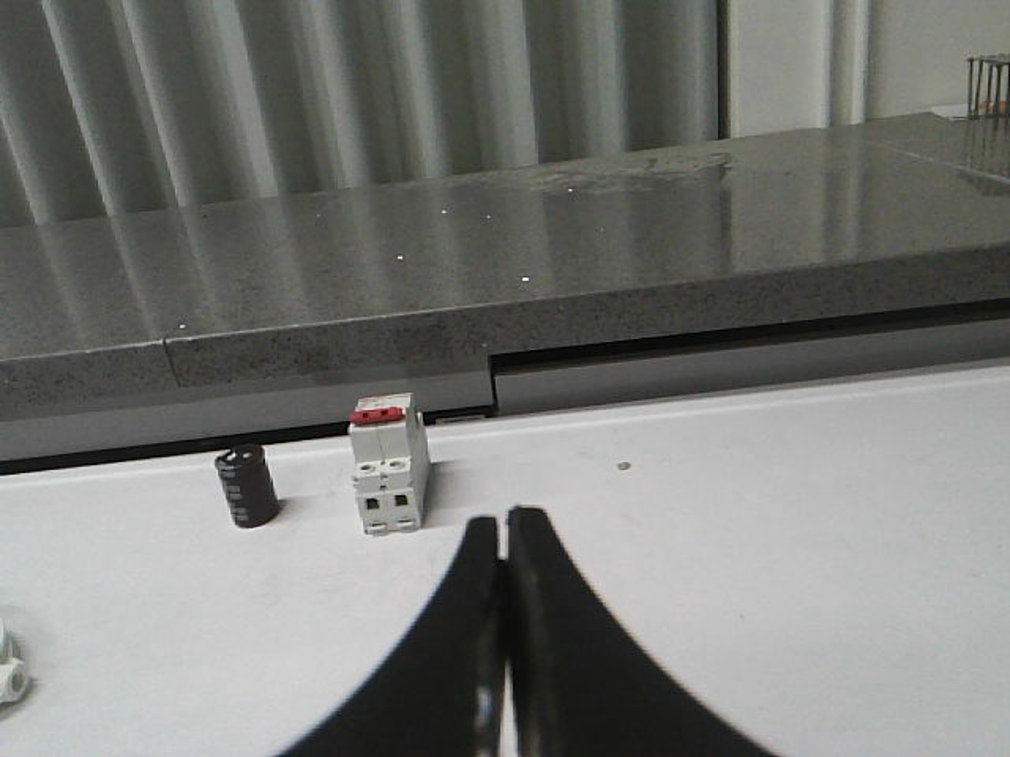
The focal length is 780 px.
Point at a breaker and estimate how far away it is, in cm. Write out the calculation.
Position in the image: (387, 426)
Edges: (385, 396), (394, 530)
Apparent size = √((394 - 385)² + (530 - 396)²) = 134 px
Real size ≈ 8.3 cm
Depth = focal length × real size / apparent size = 780 × 8.3 / 134 = 48.3 cm
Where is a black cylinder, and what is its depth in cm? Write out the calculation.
Position in the image: (243, 473)
Edges: (235, 446), (261, 524)
Apparent size = √((261 - 235)² + (524 - 446)²) = 82 px
Real size ≈ 5.3 cm
Depth = focal length × real size / apparent size = 780 × 5.3 / 82 = 50.4 cm
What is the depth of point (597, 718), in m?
0.065
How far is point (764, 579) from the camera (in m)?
0.398
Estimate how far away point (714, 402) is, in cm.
57.8
